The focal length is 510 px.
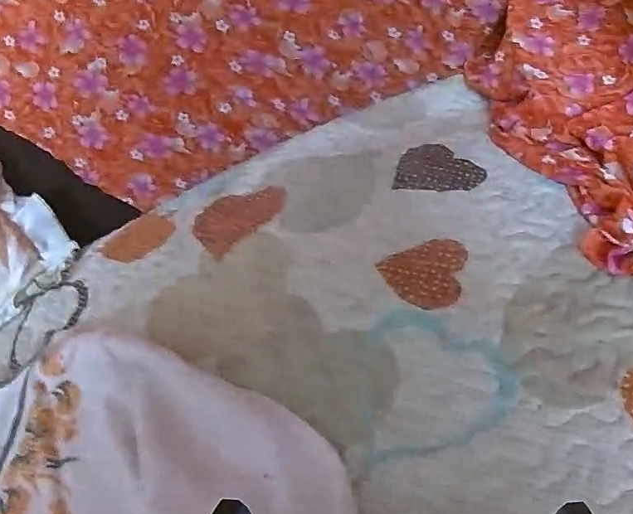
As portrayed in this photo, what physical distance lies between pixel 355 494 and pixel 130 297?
264mm

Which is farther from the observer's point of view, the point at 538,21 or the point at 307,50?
the point at 307,50

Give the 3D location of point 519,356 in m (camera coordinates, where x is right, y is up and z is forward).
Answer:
(0.105, -0.050, 0.247)

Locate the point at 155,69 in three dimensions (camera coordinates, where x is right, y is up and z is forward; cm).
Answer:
(-17.0, 20.0, 49.1)

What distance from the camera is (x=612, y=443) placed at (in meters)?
0.190

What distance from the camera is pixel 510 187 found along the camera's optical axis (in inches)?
14.13

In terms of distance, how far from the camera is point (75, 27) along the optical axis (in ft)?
1.471

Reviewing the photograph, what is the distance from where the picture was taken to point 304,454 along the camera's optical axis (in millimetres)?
234

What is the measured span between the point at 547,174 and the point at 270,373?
0.246m

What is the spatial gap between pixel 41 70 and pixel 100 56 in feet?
0.230

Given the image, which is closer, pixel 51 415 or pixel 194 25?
pixel 51 415

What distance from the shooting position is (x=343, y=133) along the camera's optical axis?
500mm

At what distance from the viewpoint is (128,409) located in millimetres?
287

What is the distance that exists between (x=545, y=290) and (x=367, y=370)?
114 mm

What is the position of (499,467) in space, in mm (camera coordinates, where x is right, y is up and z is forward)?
(81, -93, 204)

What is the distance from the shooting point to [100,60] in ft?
1.557

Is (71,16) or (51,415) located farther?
(71,16)

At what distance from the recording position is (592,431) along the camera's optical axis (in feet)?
0.652

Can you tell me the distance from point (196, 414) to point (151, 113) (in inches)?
14.49

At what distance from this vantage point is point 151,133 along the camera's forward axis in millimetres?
530

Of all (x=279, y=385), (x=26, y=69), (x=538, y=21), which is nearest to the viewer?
(x=279, y=385)

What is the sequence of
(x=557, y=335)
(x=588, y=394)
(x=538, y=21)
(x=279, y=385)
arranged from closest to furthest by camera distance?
1. (x=588, y=394)
2. (x=557, y=335)
3. (x=279, y=385)
4. (x=538, y=21)

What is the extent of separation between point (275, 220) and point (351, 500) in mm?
244
